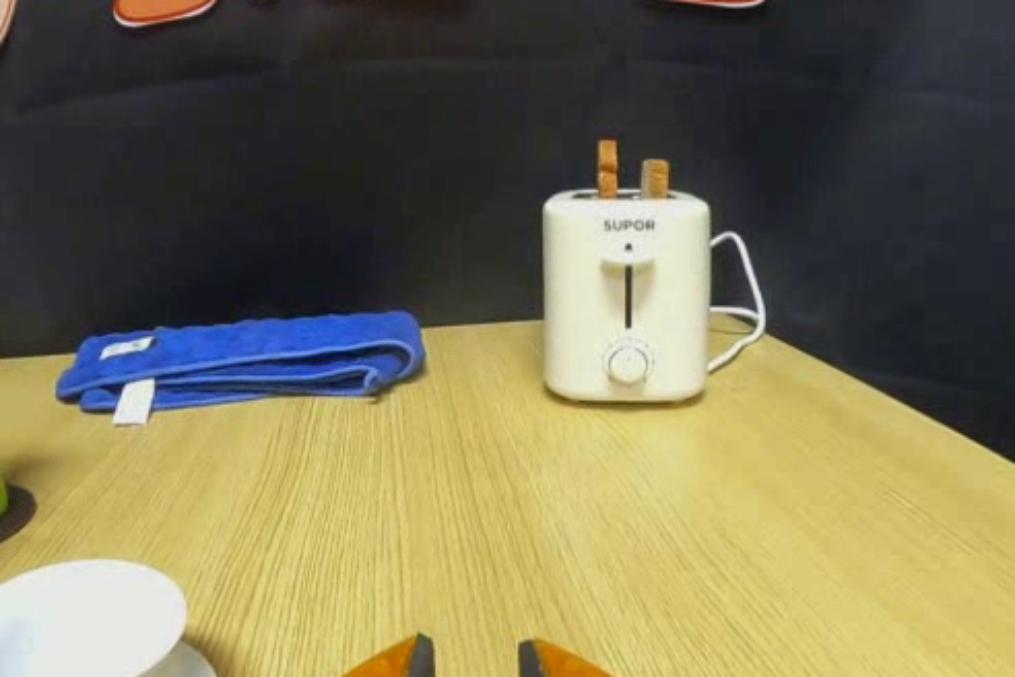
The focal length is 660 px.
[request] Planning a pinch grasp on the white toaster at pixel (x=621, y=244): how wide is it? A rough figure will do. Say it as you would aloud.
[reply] Five inches
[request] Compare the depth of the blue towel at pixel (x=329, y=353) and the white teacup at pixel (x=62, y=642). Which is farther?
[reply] The blue towel
